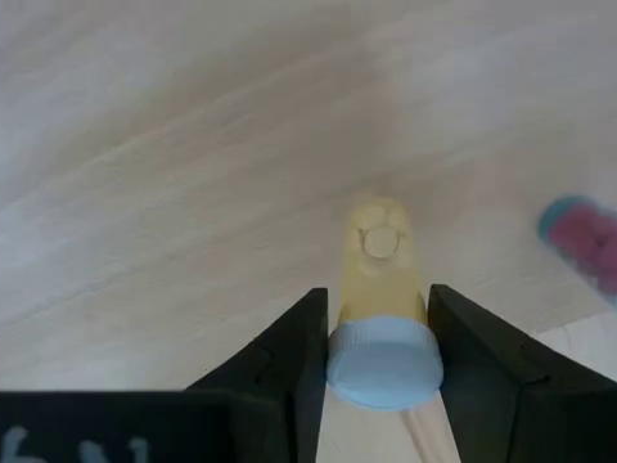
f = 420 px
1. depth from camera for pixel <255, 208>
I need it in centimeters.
15.3 cm.
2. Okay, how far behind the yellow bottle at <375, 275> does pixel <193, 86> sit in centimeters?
3.7 cm.
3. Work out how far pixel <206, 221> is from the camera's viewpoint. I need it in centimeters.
15.6 cm.
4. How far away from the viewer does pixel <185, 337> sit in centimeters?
17.6 cm.
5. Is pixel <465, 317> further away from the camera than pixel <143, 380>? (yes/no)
No.
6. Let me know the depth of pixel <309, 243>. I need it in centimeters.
15.5 cm.
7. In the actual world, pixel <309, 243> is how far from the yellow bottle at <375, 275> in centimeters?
5.5 cm.
